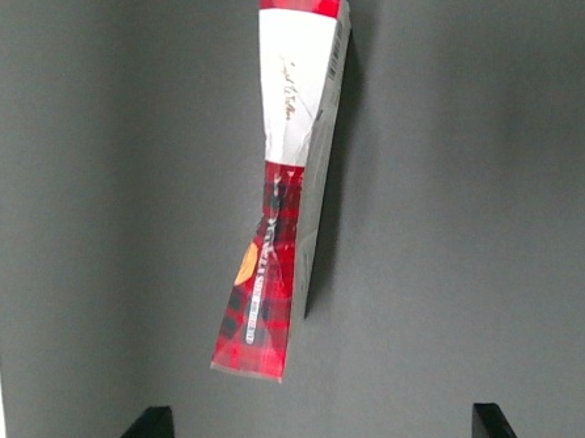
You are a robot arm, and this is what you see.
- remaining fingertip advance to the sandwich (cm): can't see any sandwich
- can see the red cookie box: yes
